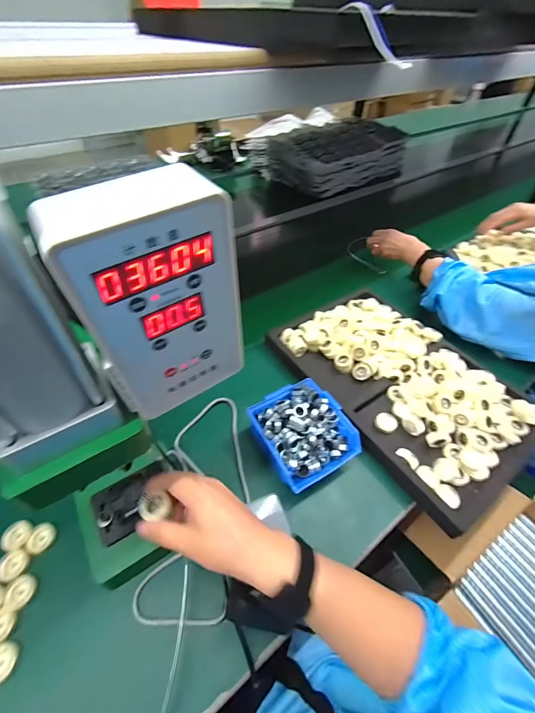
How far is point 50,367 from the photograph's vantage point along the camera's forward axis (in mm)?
184

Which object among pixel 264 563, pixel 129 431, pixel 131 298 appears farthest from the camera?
pixel 264 563

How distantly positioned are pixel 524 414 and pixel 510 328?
0.17m

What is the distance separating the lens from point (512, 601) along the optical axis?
1.760ft

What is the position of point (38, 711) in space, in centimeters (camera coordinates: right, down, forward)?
(-24.9, 38.4, 35.0)

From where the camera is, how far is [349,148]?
1206 millimetres

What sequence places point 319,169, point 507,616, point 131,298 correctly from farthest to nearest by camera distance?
point 319,169 > point 507,616 > point 131,298

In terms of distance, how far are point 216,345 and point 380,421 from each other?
0.39 m

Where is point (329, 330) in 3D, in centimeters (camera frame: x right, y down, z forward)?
(12.2, -5.4, 63.7)

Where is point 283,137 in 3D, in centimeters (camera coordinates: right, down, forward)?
(6.0, -84.6, 118.9)

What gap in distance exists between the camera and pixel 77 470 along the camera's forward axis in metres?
0.23

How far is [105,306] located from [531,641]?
2.436 feet

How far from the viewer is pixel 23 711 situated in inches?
14.06

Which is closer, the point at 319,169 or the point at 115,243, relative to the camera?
the point at 115,243

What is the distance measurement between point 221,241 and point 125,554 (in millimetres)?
378

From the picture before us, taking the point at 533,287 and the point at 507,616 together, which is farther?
the point at 533,287

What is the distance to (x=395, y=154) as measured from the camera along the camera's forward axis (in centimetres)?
125.3

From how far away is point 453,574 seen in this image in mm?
530

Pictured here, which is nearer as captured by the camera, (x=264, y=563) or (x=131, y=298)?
(x=131, y=298)

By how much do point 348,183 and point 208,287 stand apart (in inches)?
51.15

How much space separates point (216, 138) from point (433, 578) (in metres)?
1.53

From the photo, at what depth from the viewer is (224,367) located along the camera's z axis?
0.851 ft

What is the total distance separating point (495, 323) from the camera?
2.042 ft
